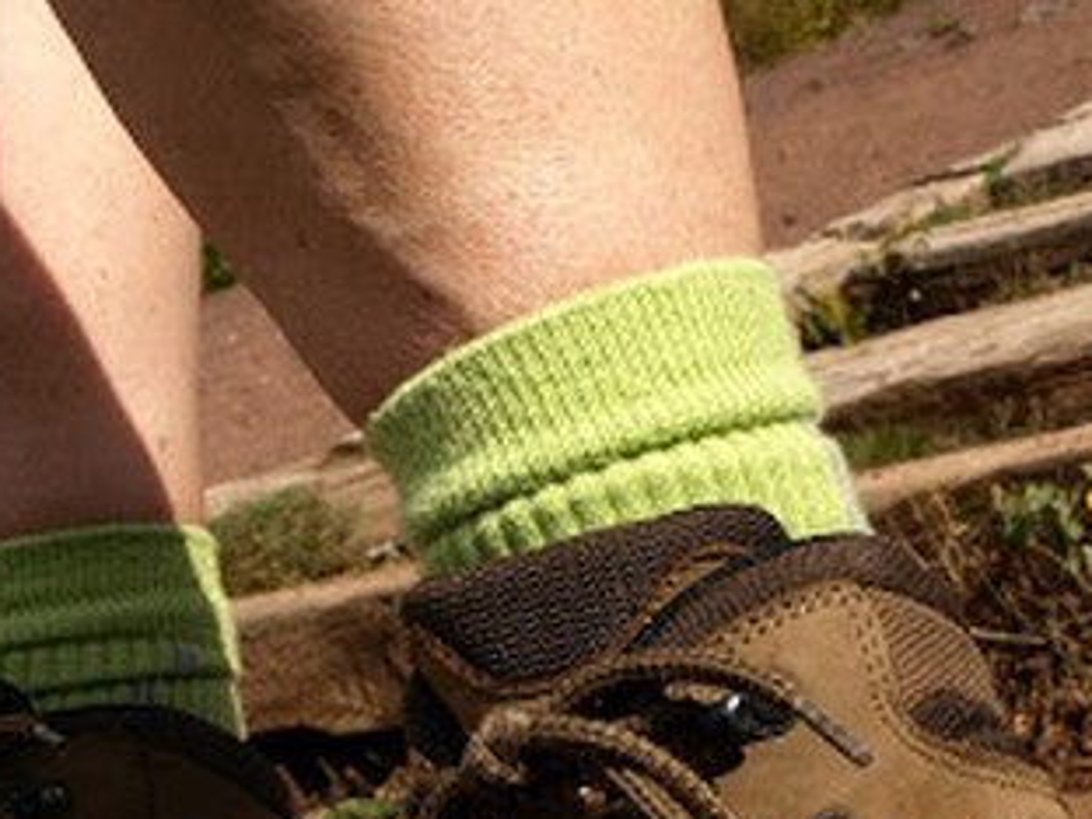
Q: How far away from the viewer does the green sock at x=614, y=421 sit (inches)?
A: It's roughly 24in from the lens.
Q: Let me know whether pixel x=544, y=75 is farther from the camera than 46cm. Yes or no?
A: yes
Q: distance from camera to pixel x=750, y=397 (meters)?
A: 0.63m from the camera.
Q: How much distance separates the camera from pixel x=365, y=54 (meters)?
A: It's 0.59m away.
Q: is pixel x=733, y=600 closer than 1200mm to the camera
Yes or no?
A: yes
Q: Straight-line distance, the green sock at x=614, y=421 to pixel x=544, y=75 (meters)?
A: Best guess: 0.06m.
